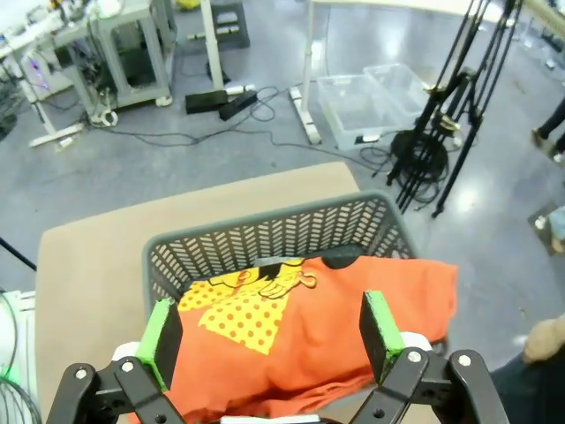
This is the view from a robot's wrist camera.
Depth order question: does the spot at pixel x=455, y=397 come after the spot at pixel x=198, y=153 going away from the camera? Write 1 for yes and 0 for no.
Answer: 0
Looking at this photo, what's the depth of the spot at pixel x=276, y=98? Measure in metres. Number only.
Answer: 2.01
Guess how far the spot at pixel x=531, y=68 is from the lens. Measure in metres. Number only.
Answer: 2.61
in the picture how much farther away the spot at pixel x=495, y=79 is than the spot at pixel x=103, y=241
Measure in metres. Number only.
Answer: 0.33
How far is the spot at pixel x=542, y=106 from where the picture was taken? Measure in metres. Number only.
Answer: 2.23
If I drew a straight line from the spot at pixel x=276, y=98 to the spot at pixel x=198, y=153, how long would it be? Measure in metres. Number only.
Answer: 0.66
